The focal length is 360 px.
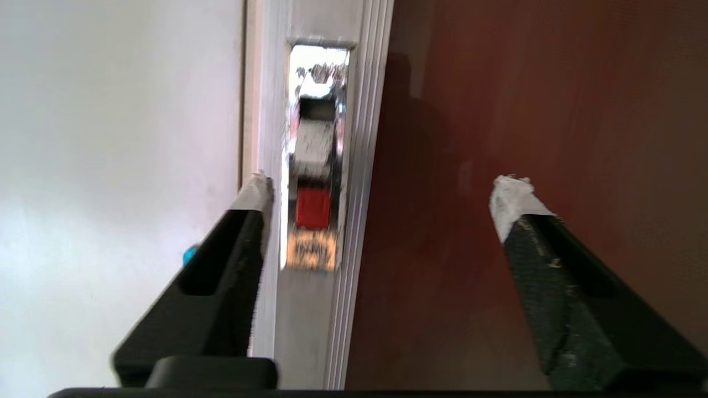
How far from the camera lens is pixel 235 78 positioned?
1.412ft

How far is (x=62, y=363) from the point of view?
1.905 ft

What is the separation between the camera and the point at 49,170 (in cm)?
49.4

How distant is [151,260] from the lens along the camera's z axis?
0.507 m

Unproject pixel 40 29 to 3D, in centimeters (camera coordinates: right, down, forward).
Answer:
(-39.0, -21.2, 44.2)

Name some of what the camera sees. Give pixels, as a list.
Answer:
- red latch [312, 207]

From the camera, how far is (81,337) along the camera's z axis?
1.842 ft

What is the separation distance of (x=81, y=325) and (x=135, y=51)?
43.1 cm

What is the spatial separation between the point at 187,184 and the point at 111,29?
20.6cm

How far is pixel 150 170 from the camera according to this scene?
473 mm

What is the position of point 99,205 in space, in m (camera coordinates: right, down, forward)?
(-0.358, 0.009, 0.497)

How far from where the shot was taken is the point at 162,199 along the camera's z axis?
481mm

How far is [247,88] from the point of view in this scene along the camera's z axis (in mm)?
441

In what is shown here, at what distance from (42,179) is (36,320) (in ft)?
0.792

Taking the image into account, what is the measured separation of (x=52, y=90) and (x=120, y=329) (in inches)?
13.97
